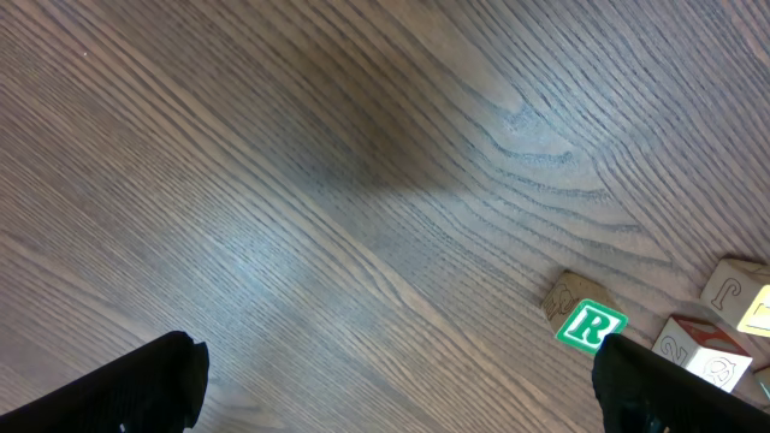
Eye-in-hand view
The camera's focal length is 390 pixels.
If the hand keeps moving straight where it points, how far until the fingertips are level with the white cube seen at x=736, y=290?
4in
Right or left: which way to slide the gripper toward the white cube seen at x=736, y=290?
Right
